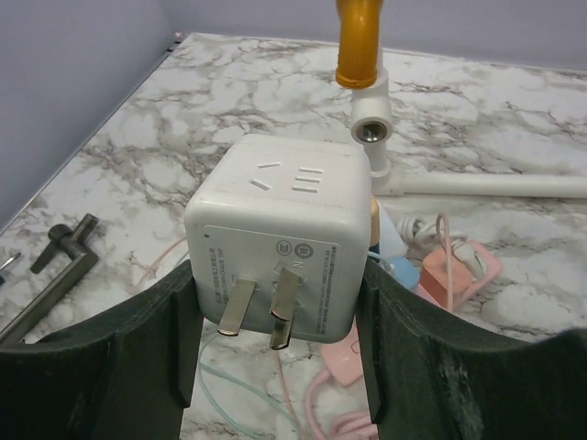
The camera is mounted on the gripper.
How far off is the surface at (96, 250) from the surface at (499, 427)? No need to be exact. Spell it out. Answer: Fifty-five centimetres.
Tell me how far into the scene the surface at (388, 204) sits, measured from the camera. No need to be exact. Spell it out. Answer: Forty-five centimetres.
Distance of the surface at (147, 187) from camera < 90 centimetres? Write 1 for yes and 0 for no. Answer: 1
